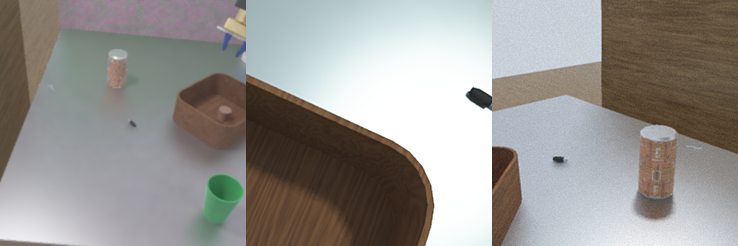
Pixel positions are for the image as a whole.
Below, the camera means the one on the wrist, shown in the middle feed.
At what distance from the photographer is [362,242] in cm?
35.5

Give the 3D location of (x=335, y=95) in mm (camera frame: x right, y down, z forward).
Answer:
(-32, -26, 394)

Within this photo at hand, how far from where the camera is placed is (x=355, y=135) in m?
0.301

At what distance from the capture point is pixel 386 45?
1.393ft

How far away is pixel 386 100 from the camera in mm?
406

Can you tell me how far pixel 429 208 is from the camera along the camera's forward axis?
0.946ft

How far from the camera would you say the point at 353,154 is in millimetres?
342

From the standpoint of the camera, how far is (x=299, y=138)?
356 mm

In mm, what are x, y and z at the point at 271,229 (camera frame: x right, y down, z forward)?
(-81, 89, 339)

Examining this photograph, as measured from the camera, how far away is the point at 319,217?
352 mm
